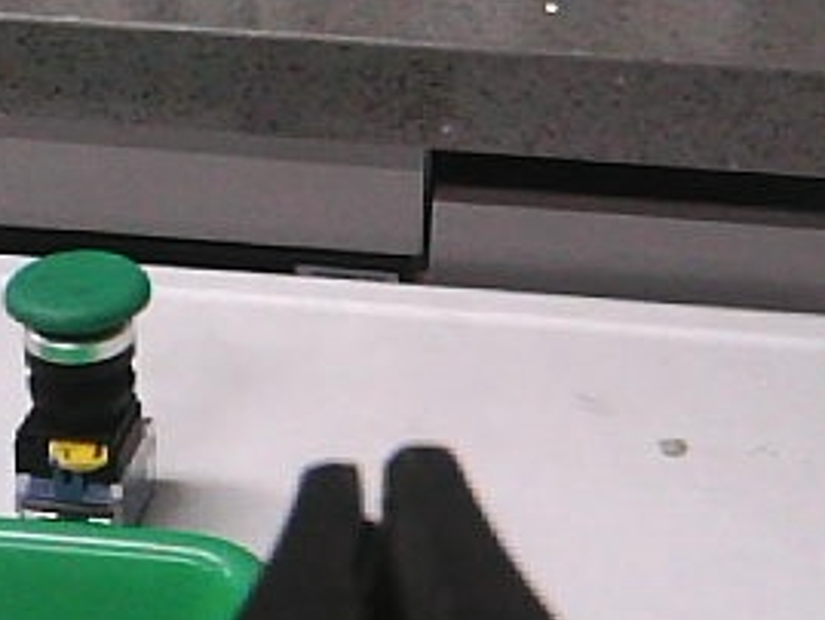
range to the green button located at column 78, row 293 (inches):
15.5
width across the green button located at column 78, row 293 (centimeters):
3.7
